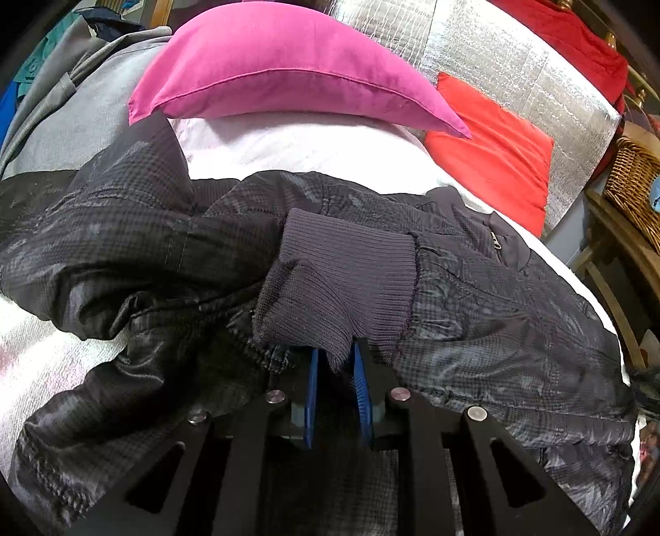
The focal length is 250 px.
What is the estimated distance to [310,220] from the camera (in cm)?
13.2

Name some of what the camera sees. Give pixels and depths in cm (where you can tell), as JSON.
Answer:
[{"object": "red cushion", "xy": [495, 149], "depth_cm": 45.3}, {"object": "white blanket", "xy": [297, 149], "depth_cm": 25.9}, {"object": "wicker basket", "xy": [635, 177]}, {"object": "grey garment", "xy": [70, 120]}, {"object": "pink pillow", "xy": [289, 70], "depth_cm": 16.0}, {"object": "silver quilted panel", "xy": [495, 54]}]

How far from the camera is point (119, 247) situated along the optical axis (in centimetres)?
7.3

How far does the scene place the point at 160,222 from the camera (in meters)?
0.085

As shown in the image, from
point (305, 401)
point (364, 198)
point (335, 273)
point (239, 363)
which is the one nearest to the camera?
point (305, 401)

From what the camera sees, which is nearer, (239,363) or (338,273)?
(239,363)

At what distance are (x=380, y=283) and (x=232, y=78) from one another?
200mm

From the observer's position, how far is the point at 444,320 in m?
0.137

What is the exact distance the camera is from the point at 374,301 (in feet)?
0.419

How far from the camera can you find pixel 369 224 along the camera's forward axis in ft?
0.585

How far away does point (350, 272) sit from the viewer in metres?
0.128

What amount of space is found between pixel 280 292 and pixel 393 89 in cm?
24.3

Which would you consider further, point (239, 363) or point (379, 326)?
point (379, 326)

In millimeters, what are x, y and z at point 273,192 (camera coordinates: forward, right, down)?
(164, -38, -62)

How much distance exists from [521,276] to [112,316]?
0.311 meters

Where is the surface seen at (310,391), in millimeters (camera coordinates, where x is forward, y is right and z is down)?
(81, -6, 37)

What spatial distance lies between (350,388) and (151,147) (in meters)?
0.177

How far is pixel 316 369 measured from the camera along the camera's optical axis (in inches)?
3.72
